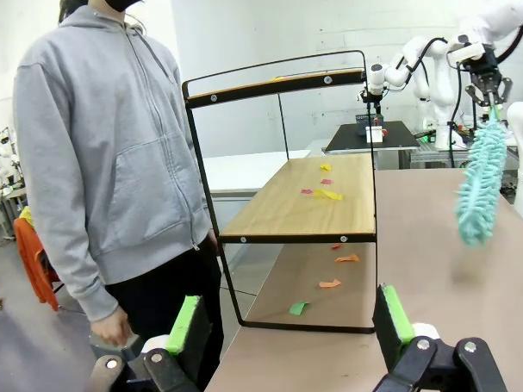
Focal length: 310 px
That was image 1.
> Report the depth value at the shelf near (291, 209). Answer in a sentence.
The photo places the shelf near (291, 209) at a depth of 1.4 feet.
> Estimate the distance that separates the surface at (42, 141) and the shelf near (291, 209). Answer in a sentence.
The surface at (42, 141) and the shelf near (291, 209) are 1.4 feet apart.
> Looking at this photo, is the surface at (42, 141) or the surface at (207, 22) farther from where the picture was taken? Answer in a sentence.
Between the surface at (42, 141) and the surface at (207, 22), the more distant from the lens is the surface at (207, 22).
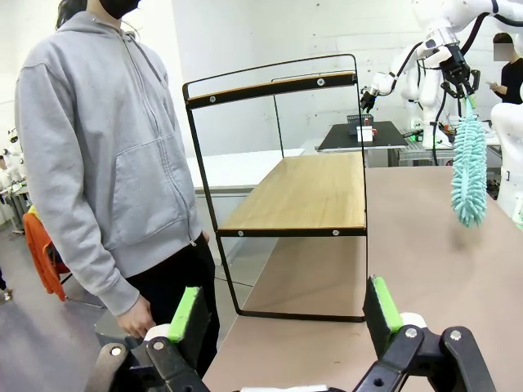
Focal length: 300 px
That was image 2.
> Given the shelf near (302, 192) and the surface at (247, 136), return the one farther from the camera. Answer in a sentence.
Checking the shelf near (302, 192) against the surface at (247, 136), the farther from the camera turns out to be the surface at (247, 136).
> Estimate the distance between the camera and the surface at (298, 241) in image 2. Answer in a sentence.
The photo places the surface at (298, 241) in image 2 at a depth of 2.1 feet.
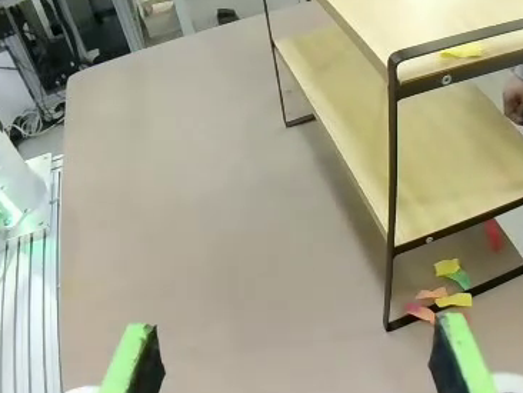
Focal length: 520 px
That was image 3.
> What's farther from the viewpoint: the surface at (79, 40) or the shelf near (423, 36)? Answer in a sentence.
As for the surface at (79, 40) and the shelf near (423, 36), the farther away is the surface at (79, 40).
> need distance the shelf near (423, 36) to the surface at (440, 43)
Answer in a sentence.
The real-world distance between the shelf near (423, 36) and the surface at (440, 43) is approximately 0.1 feet.
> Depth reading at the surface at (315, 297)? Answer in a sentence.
The distance between the lens and the surface at (315, 297) is 2.0 feet.
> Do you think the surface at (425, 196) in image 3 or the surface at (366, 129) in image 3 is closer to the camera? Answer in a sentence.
Depth-wise, of the surface at (425, 196) in image 3 and the surface at (366, 129) in image 3, the nearer is the surface at (425, 196) in image 3.
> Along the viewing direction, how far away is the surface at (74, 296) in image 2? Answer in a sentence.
The depth of the surface at (74, 296) in image 2 is 6.3 feet.
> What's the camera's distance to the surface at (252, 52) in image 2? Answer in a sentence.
The range from the camera to the surface at (252, 52) in image 2 is 9.8 feet.
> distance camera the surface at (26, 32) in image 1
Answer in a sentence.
From the lens, the surface at (26, 32) in image 1 is about 7.0 feet away.
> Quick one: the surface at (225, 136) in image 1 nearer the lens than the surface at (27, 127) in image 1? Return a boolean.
False
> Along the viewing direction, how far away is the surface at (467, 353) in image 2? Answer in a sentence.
Along the camera's viewing axis, the surface at (467, 353) in image 2 is 0.2 feet out.
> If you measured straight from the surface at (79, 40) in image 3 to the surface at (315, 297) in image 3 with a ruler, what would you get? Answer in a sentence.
The straight-line distance between the surface at (79, 40) in image 3 and the surface at (315, 297) in image 3 is 7.1 feet.
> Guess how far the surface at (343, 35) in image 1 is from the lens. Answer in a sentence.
The distance between the lens and the surface at (343, 35) in image 1 is 9.5 feet.
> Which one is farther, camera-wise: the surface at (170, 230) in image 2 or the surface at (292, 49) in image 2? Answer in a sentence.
Measured from the camera, the farther of the surface at (170, 230) in image 2 and the surface at (292, 49) in image 2 is the surface at (292, 49) in image 2.
